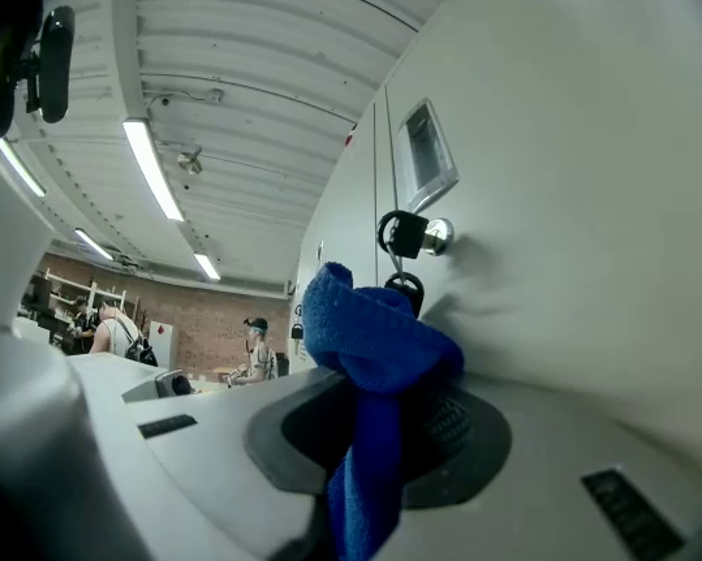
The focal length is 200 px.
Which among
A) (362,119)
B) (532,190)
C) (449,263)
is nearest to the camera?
(532,190)

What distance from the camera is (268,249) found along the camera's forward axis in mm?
3286

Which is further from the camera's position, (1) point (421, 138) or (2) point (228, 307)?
(2) point (228, 307)

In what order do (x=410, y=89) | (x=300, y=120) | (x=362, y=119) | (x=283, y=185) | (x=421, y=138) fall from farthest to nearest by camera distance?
(x=283, y=185) → (x=300, y=120) → (x=362, y=119) → (x=410, y=89) → (x=421, y=138)

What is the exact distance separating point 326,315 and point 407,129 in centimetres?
17.1

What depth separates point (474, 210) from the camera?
0.078 m

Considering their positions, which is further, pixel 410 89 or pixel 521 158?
pixel 410 89

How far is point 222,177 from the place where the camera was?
171.3 cm

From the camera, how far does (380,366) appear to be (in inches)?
3.07

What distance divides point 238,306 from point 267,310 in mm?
744

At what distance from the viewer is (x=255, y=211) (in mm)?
2291

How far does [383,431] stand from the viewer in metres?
0.080

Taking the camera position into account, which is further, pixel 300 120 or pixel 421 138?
pixel 300 120

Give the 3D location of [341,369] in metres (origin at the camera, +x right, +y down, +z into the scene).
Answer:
(-0.005, 0.041, 0.088)

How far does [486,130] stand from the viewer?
0.231ft

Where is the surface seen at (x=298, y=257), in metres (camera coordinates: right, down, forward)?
(-0.962, -0.424, 3.601)

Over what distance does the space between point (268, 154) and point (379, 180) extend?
179.9cm

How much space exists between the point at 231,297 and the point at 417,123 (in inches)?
224.18

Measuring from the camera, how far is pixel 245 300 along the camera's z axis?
497.3cm

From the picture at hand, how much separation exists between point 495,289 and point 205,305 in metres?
5.839

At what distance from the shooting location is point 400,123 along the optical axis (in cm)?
15.6

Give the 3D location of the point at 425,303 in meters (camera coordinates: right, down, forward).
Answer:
(0.041, 0.013, 0.104)

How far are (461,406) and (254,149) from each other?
1.993 m
